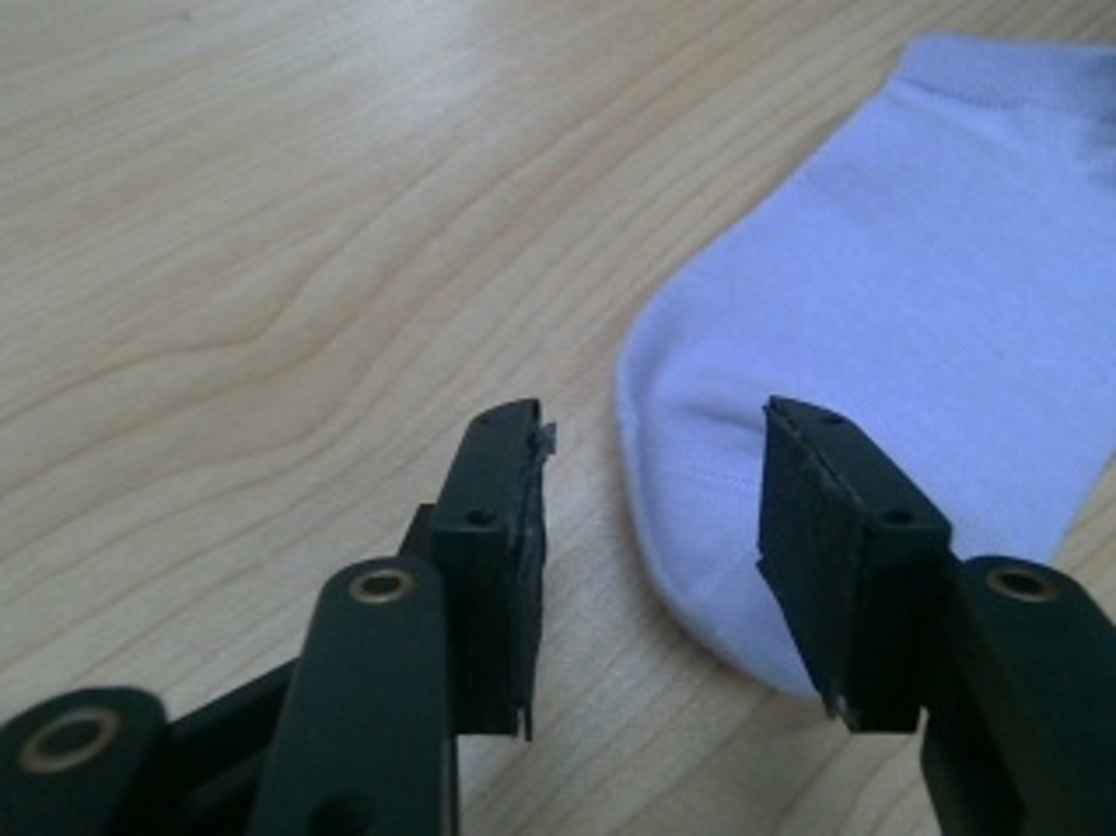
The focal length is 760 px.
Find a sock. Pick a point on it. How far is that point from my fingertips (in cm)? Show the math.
Where the fingertips would meet: at (638, 470), depth ≈ 11.4 cm
Sock: at (963, 288), depth ≈ 15.5 cm
Forward = object depth - fingertip depth = 15.5 - 11.4 = 4.1 cm
Right of the fingertips ≈ 7.0 cm
Down from the fingertips ≈ -3.4 cm
Total distance = sqrt(forward^2 + right^2 + down^2) = sqrt(4.1^2 + 7.0^2 + (-3.4)^2) = 8.8 cm
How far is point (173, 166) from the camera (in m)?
0.165
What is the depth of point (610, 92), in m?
0.181
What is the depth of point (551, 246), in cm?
15.8
